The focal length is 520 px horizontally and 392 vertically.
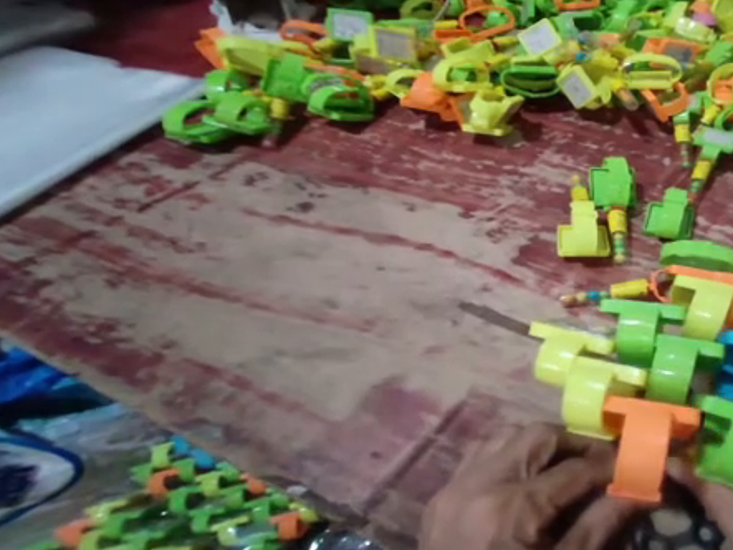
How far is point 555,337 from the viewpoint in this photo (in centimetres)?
19.7

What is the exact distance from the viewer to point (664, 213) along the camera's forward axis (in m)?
0.33

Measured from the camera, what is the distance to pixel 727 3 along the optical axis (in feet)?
1.43

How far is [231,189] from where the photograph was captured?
476 millimetres

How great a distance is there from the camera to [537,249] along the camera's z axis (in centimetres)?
36.6

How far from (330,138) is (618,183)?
0.869ft

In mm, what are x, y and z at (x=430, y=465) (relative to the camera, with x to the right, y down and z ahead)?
(33, 128, 289)

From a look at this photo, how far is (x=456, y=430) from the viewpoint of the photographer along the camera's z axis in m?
0.30

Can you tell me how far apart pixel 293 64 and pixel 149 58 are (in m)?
0.24

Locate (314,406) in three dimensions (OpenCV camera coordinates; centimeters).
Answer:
(-2.2, 9.3, 33.0)

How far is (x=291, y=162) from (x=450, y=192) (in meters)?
0.14

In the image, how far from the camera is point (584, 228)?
325mm

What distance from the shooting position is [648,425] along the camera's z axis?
154 mm

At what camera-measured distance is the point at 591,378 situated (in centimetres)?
17.8

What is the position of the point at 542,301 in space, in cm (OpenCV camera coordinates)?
(10.8, 2.6, 33.3)
